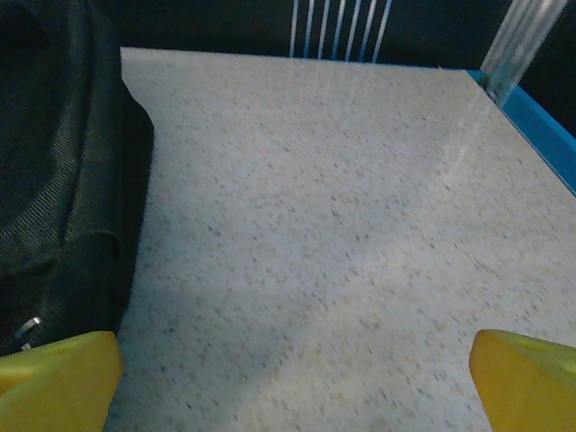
What's the range from the camera to the point at <244, 374>? Round it. Reply in plain English.
Close to 17 cm.
Hey, which is nearer the camera, the point at <280, 129> or the point at <130, 289>? Reply in plain English.
the point at <130, 289>
Depth reading at the point at <4, 141>? Round it. Reply in plain English.
Depth: 17 cm.
What's the distance to the point at <23, 83> from the camera position? Round it. Reply in plain English.
The point at <23, 83> sits about 19 cm away.
Depth estimate for the point at <65, 74>, please. Round it. Reply in plain English.
Depth: 19 cm.
